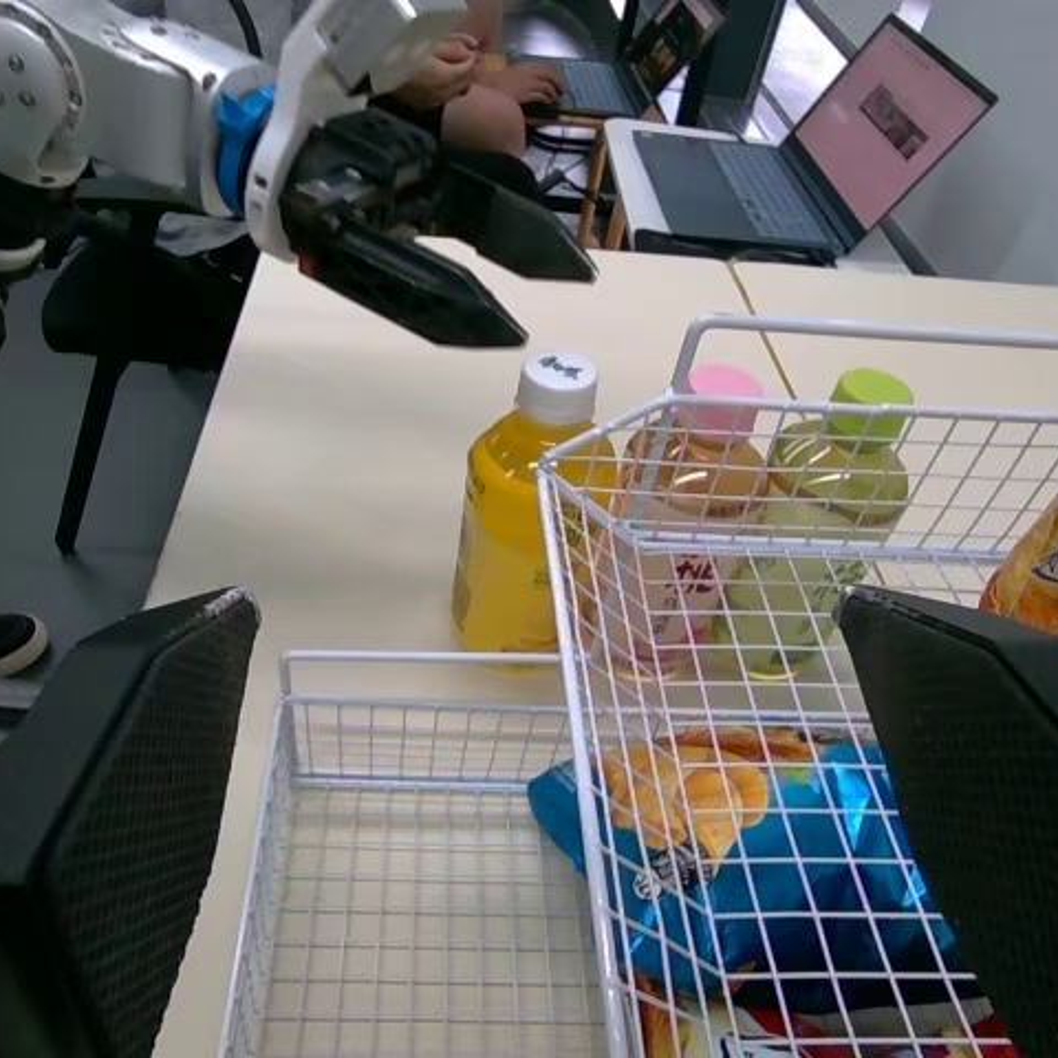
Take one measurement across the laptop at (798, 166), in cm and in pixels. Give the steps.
Real size ≈ 41.5 cm
Edges: (671, 226), (978, 83)
Apparent size = √((978 − 671)² + (226 − 83)²) = 339 px
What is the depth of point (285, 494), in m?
0.515
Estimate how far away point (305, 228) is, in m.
0.326
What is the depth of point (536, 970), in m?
0.344
